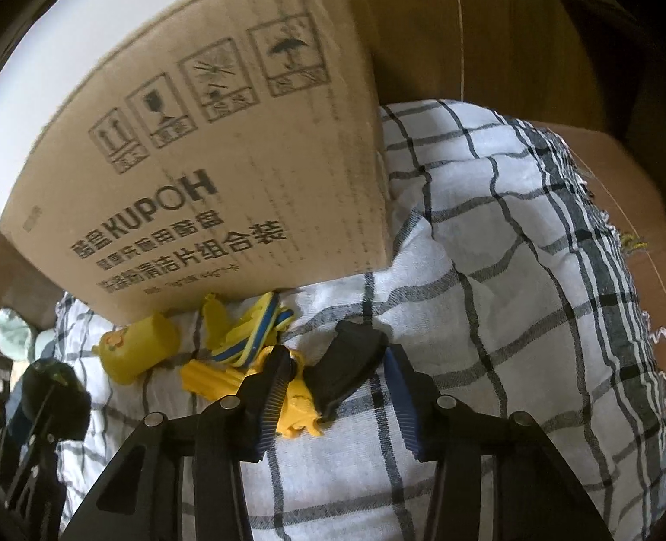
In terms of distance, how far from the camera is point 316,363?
0.127 meters

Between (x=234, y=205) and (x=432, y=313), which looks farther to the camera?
(x=432, y=313)

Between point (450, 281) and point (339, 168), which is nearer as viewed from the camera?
point (339, 168)

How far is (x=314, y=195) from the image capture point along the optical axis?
0.328ft

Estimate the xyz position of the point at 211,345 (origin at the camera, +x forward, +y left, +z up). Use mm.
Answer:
(141, 71, -43)

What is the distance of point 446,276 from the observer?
0.130m

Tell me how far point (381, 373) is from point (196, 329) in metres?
0.123

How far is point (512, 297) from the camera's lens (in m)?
0.119

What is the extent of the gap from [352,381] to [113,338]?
162mm

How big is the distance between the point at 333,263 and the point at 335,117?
3.10 inches

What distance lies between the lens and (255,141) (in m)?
0.077

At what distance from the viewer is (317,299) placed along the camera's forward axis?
5.91 inches

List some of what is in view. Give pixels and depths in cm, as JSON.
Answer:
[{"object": "yellow toy gun", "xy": [297, 404], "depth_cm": 11.0}, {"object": "cardboard box", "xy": [211, 181], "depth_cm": 8.7}]

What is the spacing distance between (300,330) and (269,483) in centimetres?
8.8

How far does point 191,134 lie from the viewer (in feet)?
0.229

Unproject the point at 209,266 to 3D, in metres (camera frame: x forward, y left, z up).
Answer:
(0.128, 0.064, 0.003)

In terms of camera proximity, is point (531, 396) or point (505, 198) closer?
point (531, 396)

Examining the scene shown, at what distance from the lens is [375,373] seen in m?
0.124
